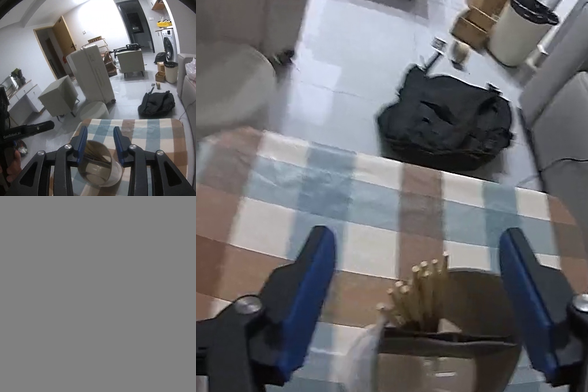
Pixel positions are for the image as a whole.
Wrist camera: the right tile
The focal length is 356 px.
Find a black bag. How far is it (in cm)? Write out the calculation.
Location: (445, 119)
Endpoints: (389, 103), (509, 146)
Apparent span = √((509 - 389)² + (146 - 103)²) = 127 px
True span ≈ 37.7 cm
Distance = focal length · true span / apparent span = 356 · 37.7 / 127 = 105.7 cm
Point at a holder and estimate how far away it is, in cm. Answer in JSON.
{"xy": [434, 367], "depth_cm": 24.3}
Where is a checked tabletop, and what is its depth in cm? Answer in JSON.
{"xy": [359, 194], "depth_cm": 44.6}
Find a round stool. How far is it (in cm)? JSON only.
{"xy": [215, 96], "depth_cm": 64.7}
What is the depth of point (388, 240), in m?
0.42
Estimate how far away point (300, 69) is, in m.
1.06
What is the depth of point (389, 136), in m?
0.95
